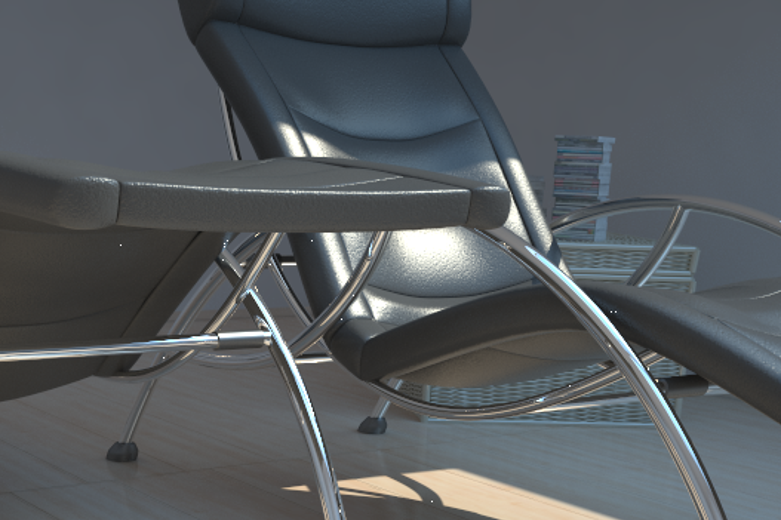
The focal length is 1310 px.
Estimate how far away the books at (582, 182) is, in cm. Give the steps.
Endpoints: (584, 136), (577, 242)
Real size ~ 30.5 cm
Size in pixels = sqrt((584 - 577)**2 + (242 - 136)**2) = 106 px
Distance from the camera = focal length * real size / size in pixels = 1310 * 30.5 / 106 = 376.9 cm
